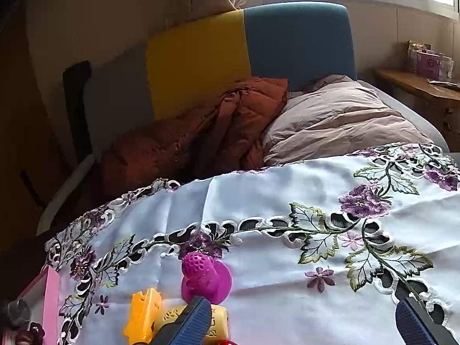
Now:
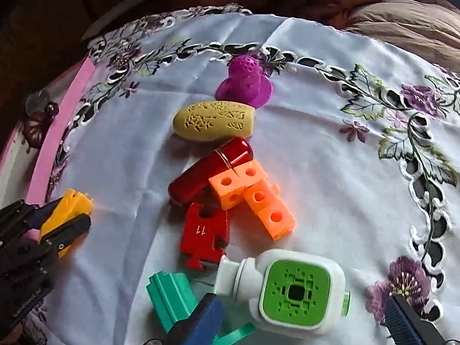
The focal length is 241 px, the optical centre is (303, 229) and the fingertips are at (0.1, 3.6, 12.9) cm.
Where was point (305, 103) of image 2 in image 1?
[264, 272]
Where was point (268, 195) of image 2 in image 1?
out of view
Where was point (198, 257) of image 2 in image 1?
out of view
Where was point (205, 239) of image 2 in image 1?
out of view
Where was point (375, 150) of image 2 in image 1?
[347, 286]
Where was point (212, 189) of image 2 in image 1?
out of view
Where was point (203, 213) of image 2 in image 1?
out of view
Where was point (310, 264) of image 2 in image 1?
out of view
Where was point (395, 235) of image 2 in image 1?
out of view
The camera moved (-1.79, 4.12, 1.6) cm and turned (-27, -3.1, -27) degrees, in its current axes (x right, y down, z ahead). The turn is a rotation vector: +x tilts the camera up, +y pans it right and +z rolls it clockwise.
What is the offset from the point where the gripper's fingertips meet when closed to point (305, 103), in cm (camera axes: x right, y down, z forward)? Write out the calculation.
In image 1: (264, 272)
Lens distortion: too large to triangulate
Depth ≈ 21.7 cm
Right of the camera ≈ 0.1 cm
Down from the camera ≈ -12.6 cm
From the fingertips = (right, down, depth) − fingertips = (0.1, -12.6, 21.7) − (0.1, 3.6, 12.9) = (0.0, -16.2, 8.8) cm
Is that point where the fingertips would close? no
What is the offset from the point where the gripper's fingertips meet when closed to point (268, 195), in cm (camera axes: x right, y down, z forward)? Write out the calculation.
In image 1: out of view, so can't triangulate
Depth ≈ 16.5 cm
Right of the camera = (x − centre x) × depth ÷ focal length = (268 − 303) × 16.5 ÷ 241 = -2.4 cm
Down from the camera = (y − centre y) × depth ÷ focal length = (195 − 229) × 16.5 ÷ 241 = -2.3 cm
From the fingertips = (right, down, depth) − fingertips = (-2.4, -2.3, 16.5) − (0.1, 3.6, 12.9) = (-2.5, -5.9, 3.6) cm
Is that point where the fingertips would close? no
